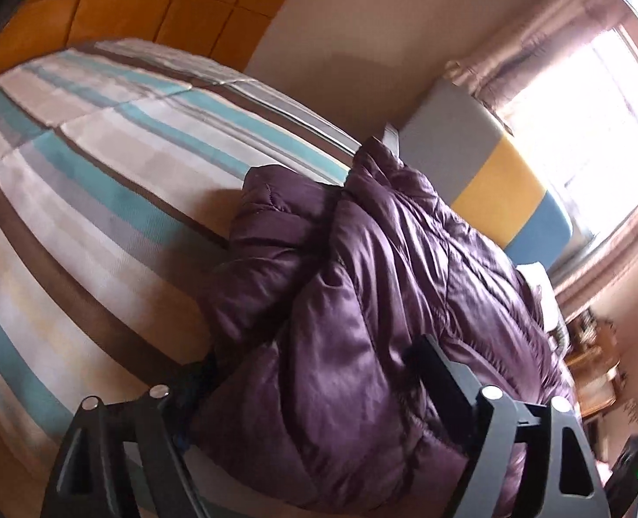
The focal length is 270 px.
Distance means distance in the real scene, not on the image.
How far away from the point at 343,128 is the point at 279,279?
1.37m

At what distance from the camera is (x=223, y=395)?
0.253ft

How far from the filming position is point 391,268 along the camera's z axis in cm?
12.5

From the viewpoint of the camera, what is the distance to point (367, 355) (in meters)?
0.10

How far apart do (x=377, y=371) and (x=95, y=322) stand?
4.71 inches

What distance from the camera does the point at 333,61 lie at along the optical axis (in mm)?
1103

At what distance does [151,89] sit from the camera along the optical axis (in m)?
0.23

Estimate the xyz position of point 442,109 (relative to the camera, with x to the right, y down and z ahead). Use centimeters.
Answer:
(49.3, -60.8, 87.6)

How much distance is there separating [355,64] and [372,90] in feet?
0.56

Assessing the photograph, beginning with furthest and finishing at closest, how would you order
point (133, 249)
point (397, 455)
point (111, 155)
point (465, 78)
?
point (465, 78) → point (111, 155) → point (133, 249) → point (397, 455)

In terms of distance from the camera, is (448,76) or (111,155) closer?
(111,155)

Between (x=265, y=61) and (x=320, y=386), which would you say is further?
(x=265, y=61)

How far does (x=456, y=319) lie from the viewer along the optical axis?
136 mm

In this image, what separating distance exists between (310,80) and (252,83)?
1057 mm

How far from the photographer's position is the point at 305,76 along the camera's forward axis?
3.883 feet

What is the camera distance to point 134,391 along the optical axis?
0.07 metres

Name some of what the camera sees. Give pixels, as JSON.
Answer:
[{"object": "striped bedspread", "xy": [84, 187]}]

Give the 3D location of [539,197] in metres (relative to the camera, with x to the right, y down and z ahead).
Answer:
(1.027, -0.299, 0.920)
